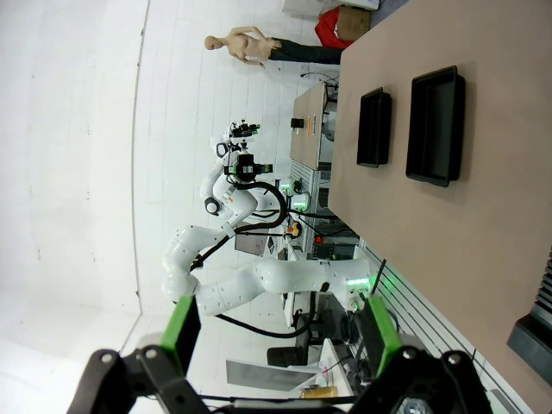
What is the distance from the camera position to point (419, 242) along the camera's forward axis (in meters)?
0.53

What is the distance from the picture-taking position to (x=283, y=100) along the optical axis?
3497 millimetres

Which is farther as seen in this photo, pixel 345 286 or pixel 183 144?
pixel 183 144

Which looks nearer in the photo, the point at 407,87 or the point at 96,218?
the point at 407,87

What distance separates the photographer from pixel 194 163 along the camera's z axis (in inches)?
136.87

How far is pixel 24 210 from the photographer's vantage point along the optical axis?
3137 mm

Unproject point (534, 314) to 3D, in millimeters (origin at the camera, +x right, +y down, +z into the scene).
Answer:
(276, 107, 235)

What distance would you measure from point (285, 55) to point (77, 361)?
13.319 feet

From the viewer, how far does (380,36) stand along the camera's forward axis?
0.69 meters

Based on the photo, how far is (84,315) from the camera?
3.41m

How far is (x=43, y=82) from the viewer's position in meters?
2.82

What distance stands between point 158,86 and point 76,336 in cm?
317.6

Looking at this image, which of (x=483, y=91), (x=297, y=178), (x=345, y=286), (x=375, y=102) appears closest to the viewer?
(x=483, y=91)

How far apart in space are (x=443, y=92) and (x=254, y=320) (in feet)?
12.88

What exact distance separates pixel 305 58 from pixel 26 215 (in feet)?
13.20

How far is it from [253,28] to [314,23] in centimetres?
92.5

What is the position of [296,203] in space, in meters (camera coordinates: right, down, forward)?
(0.140, -0.083, 2.201)

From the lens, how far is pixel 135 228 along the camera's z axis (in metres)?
3.51

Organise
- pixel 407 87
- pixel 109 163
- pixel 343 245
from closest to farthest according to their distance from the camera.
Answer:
pixel 407 87 < pixel 343 245 < pixel 109 163

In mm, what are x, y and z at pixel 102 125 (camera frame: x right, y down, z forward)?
(-2051, -1049, 3130)

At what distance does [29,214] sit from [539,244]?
181.17 inches

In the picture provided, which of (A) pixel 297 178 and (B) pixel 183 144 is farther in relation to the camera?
(B) pixel 183 144

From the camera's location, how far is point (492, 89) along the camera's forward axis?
13.14 inches
